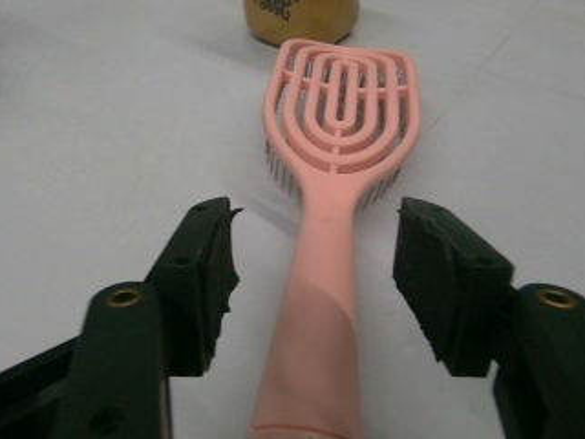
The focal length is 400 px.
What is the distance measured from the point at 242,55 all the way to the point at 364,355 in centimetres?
23.2

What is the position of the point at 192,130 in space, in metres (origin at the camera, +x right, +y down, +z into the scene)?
(-0.059, -0.052, 0.233)

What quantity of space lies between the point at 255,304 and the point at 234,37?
235mm

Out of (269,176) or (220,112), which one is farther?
(220,112)

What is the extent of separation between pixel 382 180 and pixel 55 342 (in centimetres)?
14.7

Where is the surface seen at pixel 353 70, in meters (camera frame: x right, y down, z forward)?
(0.032, -0.078, 0.208)

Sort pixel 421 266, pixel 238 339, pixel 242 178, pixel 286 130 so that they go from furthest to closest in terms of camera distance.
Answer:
pixel 242 178
pixel 286 130
pixel 238 339
pixel 421 266

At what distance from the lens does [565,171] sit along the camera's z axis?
199 mm

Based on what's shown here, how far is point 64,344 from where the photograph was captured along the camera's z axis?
2.67 inches

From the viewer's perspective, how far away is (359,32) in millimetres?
306

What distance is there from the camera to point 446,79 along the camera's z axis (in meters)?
0.26

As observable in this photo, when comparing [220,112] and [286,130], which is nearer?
[286,130]

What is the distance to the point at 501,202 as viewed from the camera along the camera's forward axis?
0.617ft

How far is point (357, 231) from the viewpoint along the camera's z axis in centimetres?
18.0

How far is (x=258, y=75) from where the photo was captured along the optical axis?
0.27m

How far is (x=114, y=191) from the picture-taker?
0.20 m

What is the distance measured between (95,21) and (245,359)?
33.7 cm

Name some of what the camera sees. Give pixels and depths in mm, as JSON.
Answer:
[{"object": "brush handle", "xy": [322, 302], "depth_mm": 121}]
